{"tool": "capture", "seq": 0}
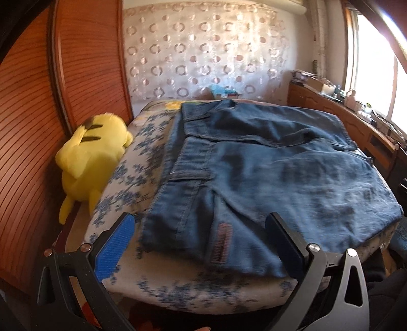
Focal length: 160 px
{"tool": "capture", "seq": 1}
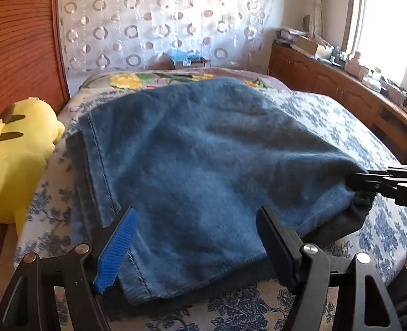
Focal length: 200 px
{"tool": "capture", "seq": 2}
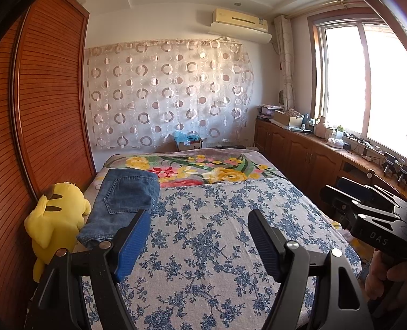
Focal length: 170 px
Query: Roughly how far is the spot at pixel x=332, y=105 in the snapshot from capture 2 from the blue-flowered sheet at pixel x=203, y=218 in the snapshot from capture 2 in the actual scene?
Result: My estimate is 1.971 m.
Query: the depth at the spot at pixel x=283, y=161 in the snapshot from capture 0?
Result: Looks like 0.221 m.
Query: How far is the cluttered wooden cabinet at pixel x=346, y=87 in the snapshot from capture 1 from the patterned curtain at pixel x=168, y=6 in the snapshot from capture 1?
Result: Straight line: 1.727 m.
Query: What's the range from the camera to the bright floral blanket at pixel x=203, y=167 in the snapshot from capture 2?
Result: About 1.276 m.
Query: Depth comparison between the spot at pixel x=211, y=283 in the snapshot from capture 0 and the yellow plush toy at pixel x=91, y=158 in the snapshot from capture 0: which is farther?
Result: The yellow plush toy at pixel x=91, y=158 in the snapshot from capture 0 is farther.
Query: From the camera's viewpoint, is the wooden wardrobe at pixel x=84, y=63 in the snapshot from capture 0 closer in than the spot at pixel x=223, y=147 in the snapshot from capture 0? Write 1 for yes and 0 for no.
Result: 0
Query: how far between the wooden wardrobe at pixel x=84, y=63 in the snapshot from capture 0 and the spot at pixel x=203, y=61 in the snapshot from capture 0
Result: roughly 1.572 m
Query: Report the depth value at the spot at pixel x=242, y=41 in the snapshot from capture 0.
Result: I'd say 1.449 m.
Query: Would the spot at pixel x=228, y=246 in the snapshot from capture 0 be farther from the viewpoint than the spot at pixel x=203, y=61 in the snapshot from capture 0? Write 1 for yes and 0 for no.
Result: 0
